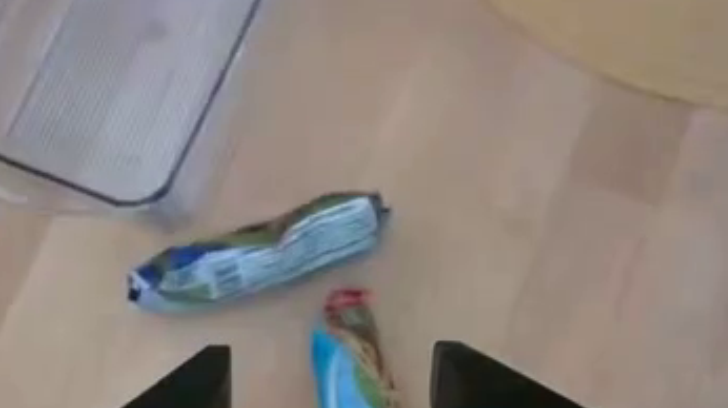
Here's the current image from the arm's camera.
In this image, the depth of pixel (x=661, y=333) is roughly 0.340 m.
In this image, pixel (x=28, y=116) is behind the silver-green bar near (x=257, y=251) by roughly 0.049 m.
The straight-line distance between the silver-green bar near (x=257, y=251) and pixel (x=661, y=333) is 0.193 m.
